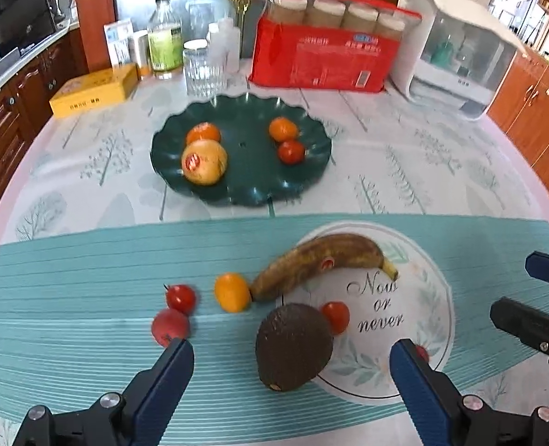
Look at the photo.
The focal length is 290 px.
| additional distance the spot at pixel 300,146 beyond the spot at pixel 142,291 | 10.7 cm. |
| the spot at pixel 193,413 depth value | 19.4 cm. |
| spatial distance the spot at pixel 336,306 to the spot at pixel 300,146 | 21.4 cm. |
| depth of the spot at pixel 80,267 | 26.5 cm. |
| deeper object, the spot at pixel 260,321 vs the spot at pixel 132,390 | The spot at pixel 260,321. |
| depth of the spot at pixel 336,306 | 24.3 cm. |
